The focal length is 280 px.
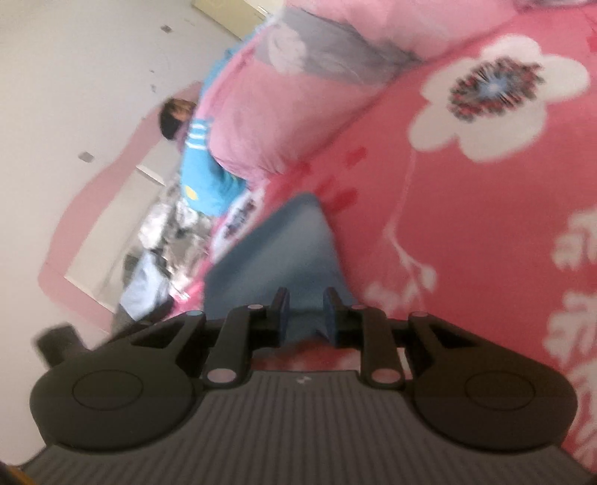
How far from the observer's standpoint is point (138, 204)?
1140 millimetres

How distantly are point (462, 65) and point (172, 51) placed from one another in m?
1.983

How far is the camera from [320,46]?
40.1 centimetres

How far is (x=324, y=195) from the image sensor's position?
419mm

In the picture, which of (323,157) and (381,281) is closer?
(381,281)

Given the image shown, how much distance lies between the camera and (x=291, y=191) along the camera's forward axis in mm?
531

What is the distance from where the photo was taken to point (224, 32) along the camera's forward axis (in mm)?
1887

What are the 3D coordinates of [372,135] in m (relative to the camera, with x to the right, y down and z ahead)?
(0.107, -0.145, 0.404)

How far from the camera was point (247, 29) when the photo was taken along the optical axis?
1.834 metres

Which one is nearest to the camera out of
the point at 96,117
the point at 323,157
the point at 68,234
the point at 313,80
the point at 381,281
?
the point at 381,281

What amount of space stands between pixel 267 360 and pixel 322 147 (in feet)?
1.316

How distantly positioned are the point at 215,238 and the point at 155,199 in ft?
2.099

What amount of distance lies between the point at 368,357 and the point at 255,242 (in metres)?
0.327

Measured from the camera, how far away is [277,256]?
0.321 metres

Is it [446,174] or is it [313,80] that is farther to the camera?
[313,80]

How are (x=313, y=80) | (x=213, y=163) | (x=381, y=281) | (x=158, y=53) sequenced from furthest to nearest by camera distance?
(x=158, y=53), (x=213, y=163), (x=313, y=80), (x=381, y=281)

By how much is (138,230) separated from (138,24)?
160.9 cm

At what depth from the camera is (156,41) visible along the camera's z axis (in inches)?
57.13

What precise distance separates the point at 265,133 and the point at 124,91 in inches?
54.70

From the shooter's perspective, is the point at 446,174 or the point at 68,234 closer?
the point at 446,174

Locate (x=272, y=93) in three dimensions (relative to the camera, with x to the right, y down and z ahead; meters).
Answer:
(-0.058, -0.260, 0.483)

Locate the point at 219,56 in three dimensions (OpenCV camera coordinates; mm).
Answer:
(-652, -1344, 1789)

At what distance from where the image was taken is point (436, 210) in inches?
8.75
